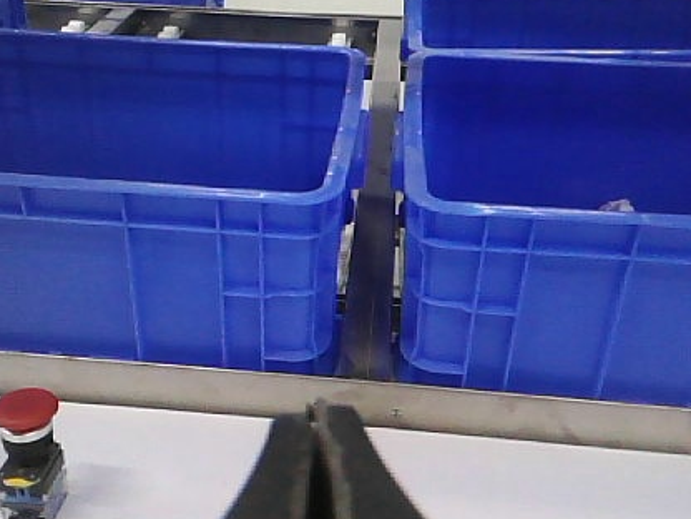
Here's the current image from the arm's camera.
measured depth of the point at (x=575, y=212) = 51.4 cm
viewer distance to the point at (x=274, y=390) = 59.3 cm
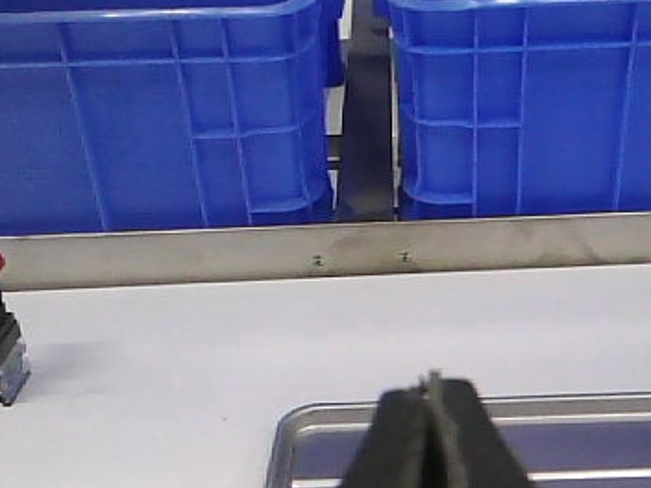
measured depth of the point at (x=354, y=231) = 58.3 cm
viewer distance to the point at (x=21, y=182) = 59.2 cm
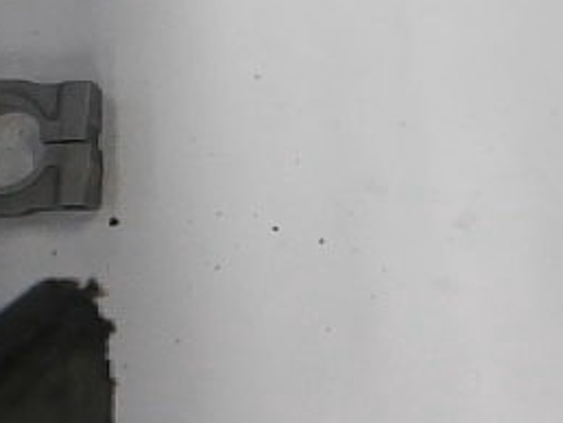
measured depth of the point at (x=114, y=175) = 32.8 cm
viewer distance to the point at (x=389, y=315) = 31.0 cm
